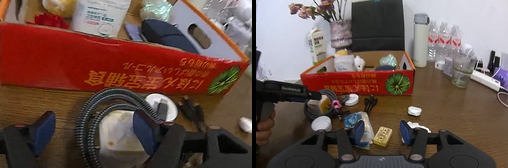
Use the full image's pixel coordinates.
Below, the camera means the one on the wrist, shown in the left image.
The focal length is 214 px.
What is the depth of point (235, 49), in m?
0.279
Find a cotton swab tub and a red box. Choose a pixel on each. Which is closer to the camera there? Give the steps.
Cotton swab tub: at (101, 9), depth ~ 25.4 cm
Red box: at (111, 65), depth ~ 19.9 cm
Comparison: 19.9 < 25.4
Answer: red box
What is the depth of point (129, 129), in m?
0.156
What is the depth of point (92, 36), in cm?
17.5
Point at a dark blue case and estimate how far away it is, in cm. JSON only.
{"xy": [165, 36], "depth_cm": 31.0}
